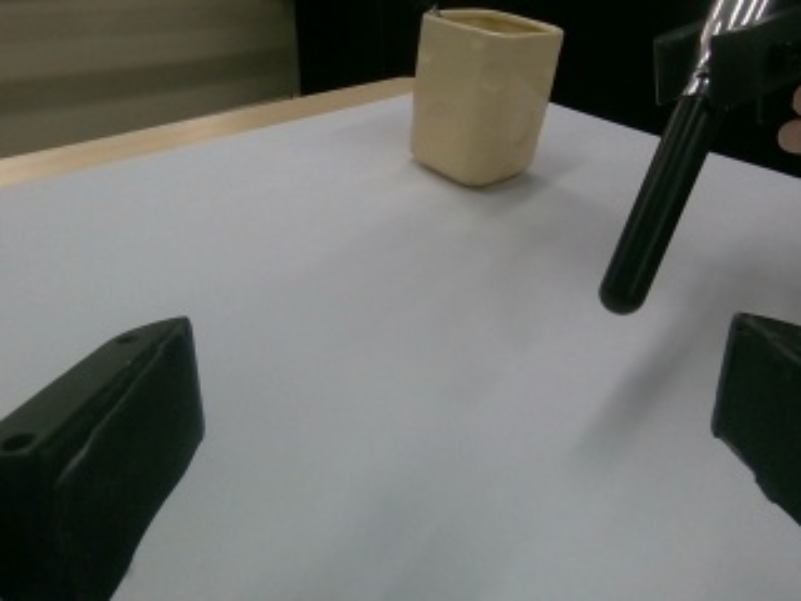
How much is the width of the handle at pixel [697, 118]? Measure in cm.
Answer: About 1.5 cm, judging by the image.
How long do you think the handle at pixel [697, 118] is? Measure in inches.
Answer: Probably 3.1 in.
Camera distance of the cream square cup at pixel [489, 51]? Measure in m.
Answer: Maybe 0.347 m.
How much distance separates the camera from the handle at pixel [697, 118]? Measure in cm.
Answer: I'd estimate 18.9 cm.
